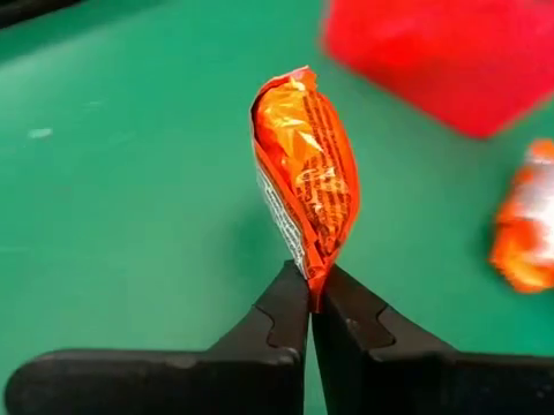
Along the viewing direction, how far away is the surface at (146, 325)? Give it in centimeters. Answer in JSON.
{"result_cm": 11.4}
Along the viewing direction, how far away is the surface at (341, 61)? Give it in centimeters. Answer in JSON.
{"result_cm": 20.4}
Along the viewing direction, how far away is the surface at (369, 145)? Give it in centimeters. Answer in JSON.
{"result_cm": 18.0}
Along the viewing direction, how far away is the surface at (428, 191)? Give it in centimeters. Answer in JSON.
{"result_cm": 17.5}
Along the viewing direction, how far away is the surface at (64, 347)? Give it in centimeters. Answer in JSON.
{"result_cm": 10.5}
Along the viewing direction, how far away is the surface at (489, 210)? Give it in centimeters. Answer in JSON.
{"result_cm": 17.9}
